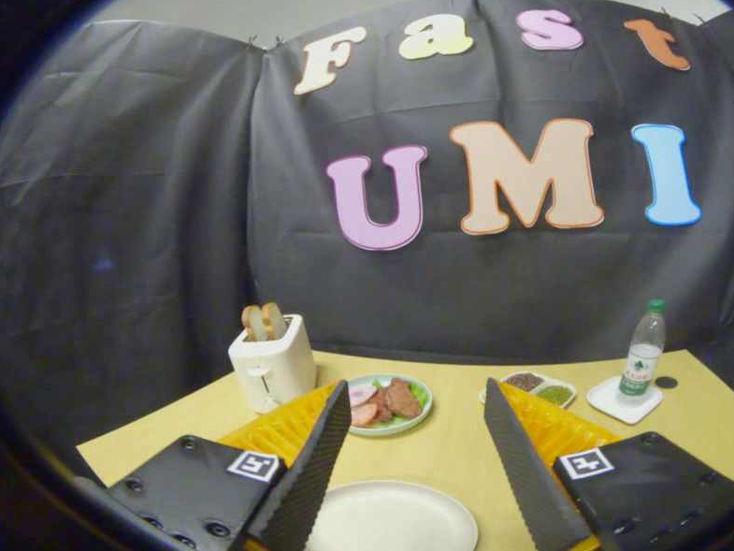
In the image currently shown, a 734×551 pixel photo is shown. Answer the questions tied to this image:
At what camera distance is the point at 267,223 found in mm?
1138

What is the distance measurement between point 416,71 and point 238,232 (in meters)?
0.972

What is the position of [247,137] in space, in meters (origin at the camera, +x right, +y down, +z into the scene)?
(-0.569, -0.689, 1.179)

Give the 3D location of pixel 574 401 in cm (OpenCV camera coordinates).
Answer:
(39.8, 29.9, 46.0)

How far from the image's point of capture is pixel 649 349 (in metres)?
0.360

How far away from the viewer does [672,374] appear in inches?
15.56

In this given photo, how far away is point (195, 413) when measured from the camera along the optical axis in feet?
1.819

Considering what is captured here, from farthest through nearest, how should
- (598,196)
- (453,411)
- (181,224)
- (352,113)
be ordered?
1. (181,224)
2. (352,113)
3. (598,196)
4. (453,411)

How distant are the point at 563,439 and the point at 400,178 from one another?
883mm

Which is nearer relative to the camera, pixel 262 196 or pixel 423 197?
pixel 423 197

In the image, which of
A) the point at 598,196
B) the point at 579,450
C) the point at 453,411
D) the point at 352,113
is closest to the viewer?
the point at 579,450

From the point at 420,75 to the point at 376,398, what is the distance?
1.061 meters

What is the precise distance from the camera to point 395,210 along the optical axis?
2.904 feet

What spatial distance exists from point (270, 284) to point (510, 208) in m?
0.909

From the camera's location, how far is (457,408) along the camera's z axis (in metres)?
0.535

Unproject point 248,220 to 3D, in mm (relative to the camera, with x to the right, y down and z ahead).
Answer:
(-507, -257, 1207)

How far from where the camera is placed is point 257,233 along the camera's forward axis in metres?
1.173

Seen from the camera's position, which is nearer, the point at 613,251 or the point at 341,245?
the point at 613,251

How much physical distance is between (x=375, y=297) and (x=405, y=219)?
0.951 feet

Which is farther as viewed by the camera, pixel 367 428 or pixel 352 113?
pixel 352 113

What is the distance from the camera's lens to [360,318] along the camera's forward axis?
0.998m

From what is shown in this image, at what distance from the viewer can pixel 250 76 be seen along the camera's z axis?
1.138 meters

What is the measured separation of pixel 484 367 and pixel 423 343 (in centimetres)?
24.8
